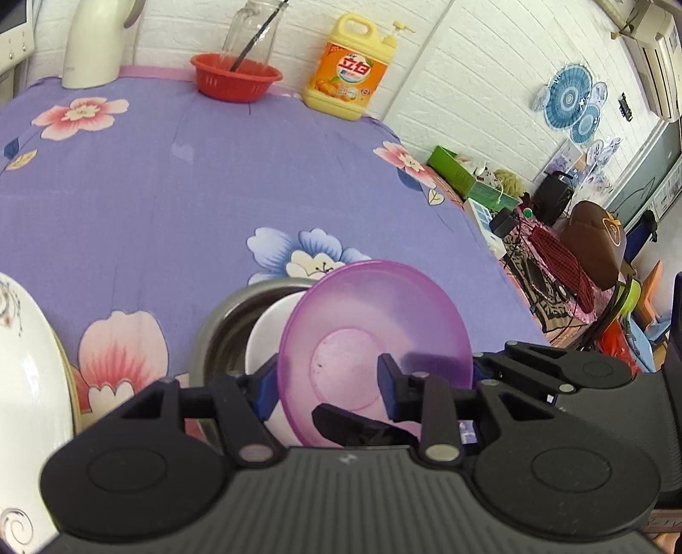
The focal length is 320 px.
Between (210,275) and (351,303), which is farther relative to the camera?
(210,275)

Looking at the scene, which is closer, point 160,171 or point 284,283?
point 284,283

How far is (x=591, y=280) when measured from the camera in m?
1.068

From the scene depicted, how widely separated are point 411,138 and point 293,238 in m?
0.732

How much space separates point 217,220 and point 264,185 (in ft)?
0.301

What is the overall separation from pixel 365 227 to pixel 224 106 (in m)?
0.343

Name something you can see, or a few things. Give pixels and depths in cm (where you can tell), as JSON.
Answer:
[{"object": "white bowl", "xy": [269, 337], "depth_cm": 16.1}, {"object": "white patterned dish", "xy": [25, 362]}, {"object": "steel bowl", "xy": [222, 333], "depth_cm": 16.5}, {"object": "translucent purple bowl", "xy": [375, 333], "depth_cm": 17.2}]

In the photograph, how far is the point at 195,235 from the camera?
25.0 cm

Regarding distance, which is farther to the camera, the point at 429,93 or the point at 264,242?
the point at 429,93

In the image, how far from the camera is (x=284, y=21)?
50.1cm

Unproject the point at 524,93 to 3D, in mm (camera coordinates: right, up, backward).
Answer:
(585, 645, -820)

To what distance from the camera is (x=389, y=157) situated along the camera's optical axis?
0.574 metres

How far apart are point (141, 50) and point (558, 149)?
1.503m

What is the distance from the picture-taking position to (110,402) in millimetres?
137

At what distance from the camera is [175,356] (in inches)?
7.00

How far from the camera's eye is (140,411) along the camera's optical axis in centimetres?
7.2

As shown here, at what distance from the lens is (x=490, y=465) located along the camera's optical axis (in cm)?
5.2

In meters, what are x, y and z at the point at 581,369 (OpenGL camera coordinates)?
(0.114, -0.043, -0.123)
